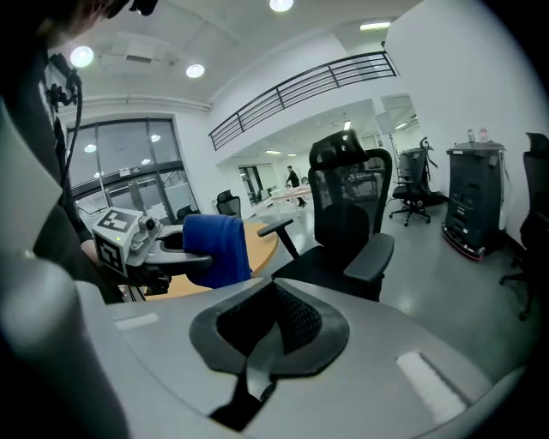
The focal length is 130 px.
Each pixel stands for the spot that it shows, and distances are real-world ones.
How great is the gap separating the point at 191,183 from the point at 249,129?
2598 millimetres

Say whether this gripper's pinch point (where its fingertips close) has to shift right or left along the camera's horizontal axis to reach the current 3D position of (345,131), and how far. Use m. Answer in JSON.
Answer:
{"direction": "right", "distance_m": 0.351}

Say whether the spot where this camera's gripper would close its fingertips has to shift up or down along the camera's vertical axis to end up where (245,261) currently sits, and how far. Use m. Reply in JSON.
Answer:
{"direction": "down", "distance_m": 0.024}

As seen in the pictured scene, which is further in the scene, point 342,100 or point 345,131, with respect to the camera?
point 342,100

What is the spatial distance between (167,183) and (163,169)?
0.482 metres

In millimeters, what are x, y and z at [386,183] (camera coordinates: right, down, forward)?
(486, -132, 453)

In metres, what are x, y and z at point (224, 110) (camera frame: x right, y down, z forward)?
(-1.780, -3.705, 3.710)

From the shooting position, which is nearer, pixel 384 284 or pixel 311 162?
pixel 311 162

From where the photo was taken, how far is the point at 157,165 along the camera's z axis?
3032 mm

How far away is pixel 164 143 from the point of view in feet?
10.449

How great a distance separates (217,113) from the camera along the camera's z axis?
3.886 meters

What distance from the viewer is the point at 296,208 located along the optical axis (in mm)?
3253

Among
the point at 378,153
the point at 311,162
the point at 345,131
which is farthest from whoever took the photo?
the point at 311,162

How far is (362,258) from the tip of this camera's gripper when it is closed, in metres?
0.328

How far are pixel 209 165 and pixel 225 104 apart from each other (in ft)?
7.652

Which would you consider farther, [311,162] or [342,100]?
[342,100]

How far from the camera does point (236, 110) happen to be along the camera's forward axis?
3.514 m

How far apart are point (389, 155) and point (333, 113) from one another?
341.0 centimetres

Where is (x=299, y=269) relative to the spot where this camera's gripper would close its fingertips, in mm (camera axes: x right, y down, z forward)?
(157, 276, 621)

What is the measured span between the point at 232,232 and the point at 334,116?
4140 mm

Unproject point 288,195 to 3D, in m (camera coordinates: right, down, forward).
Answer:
(0.246, -0.321, 2.229)

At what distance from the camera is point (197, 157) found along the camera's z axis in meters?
3.980

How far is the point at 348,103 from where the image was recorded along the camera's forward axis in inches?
84.79

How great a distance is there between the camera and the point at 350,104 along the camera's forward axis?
7.109 feet

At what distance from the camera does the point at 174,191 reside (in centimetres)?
356.9

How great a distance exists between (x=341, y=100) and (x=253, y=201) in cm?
534.7

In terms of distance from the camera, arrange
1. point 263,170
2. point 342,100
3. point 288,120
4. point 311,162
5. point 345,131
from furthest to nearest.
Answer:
point 263,170 → point 288,120 → point 342,100 → point 311,162 → point 345,131
